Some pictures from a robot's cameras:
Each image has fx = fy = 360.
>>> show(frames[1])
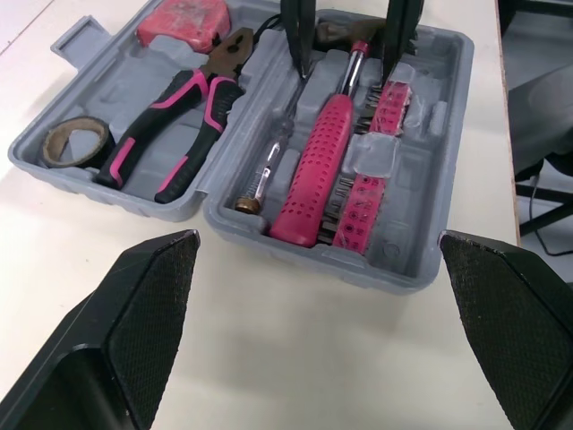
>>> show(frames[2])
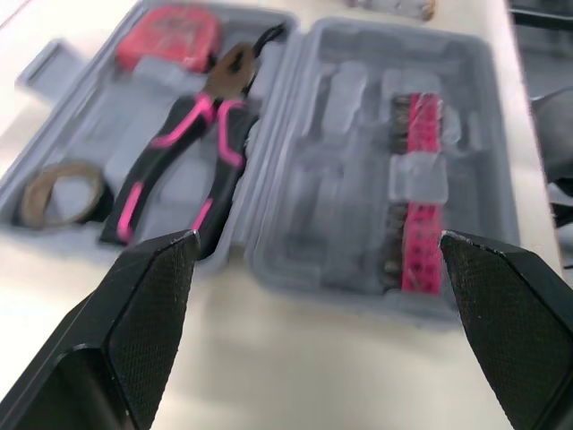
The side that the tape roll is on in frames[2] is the left.
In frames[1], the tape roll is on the left.
